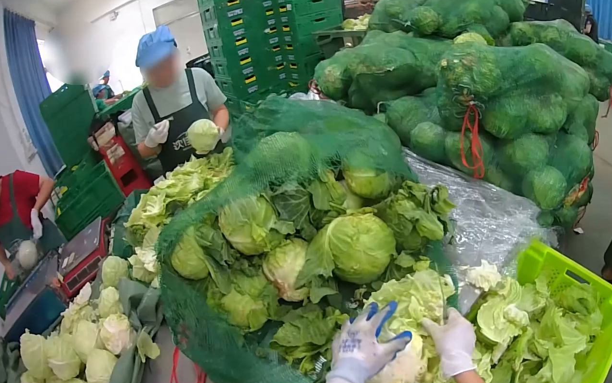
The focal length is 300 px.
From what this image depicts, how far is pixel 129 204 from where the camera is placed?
46.95 inches

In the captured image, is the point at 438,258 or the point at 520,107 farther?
the point at 520,107

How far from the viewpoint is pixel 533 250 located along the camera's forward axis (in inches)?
26.24

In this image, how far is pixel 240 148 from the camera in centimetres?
120.4

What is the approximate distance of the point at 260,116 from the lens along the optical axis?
55.37 inches

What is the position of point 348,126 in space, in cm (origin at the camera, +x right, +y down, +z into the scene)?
(14.8, -23.2, 103.5)

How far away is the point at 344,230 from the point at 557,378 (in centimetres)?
61.1

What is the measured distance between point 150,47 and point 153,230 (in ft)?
2.69

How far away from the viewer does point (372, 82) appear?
1128 mm

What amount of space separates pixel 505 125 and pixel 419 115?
0.33 meters

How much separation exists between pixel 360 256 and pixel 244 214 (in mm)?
245

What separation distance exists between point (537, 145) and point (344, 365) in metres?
0.83

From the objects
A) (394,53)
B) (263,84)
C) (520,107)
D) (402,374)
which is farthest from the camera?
(263,84)

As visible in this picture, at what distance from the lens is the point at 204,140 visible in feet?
3.71

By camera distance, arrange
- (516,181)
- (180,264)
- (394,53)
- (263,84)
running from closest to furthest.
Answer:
(180,264), (516,181), (394,53), (263,84)

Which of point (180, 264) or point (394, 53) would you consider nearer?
point (180, 264)

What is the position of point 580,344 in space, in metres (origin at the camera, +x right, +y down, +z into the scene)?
(0.631, 0.383, 0.408)

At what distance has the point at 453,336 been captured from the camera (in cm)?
39.7

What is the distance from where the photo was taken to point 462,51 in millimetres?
657

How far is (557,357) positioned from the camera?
0.41 meters

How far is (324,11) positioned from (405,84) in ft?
6.77

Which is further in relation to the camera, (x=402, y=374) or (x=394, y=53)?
(x=394, y=53)

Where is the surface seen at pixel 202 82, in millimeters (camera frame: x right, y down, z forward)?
(-537, -522, 1330)
